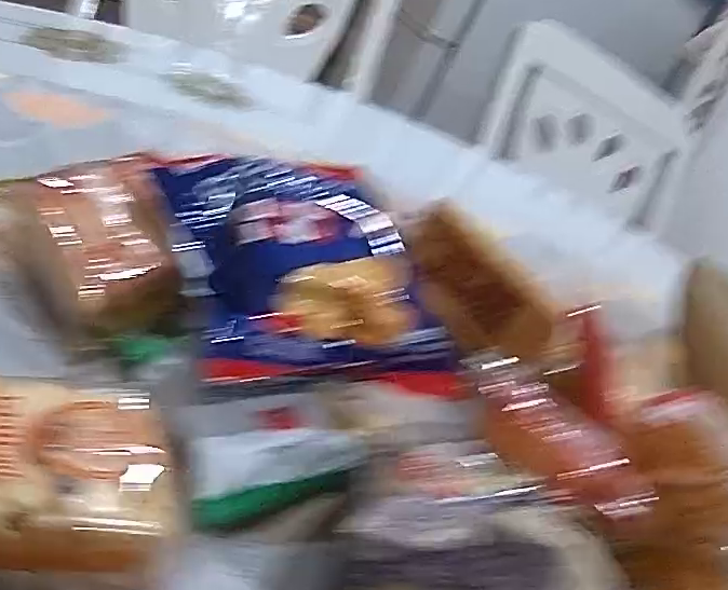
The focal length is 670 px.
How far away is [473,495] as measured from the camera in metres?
0.150

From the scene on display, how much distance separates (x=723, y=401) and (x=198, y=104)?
402 mm

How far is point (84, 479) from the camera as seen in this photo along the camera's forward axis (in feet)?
0.445

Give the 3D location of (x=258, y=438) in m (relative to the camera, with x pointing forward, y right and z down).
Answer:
(0.190, -0.031, 0.042)

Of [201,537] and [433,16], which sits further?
[433,16]

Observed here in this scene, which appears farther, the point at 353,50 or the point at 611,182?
the point at 611,182

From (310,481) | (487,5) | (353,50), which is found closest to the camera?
(310,481)

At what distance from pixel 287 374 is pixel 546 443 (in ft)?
0.289

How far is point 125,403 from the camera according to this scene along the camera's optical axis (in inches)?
6.21

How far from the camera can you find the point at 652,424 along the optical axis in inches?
8.82

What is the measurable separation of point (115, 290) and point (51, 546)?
0.096 meters

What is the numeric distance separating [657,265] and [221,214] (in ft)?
2.147

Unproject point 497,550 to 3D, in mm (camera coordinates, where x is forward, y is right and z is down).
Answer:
(142, 32, 57)

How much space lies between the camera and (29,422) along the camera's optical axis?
139mm

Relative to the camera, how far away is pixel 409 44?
4.132 ft

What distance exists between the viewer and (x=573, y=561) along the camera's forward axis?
14.1 centimetres

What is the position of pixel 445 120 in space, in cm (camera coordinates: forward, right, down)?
(128.9, 16.9, -34.8)

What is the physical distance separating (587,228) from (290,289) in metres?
0.556

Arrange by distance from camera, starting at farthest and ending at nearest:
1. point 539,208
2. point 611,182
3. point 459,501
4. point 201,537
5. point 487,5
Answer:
point 487,5 → point 611,182 → point 539,208 → point 201,537 → point 459,501

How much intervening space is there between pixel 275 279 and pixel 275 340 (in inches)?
0.82

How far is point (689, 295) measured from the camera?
0.391 m

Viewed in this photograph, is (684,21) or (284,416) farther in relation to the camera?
(684,21)

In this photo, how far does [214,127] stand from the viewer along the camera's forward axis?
409 mm
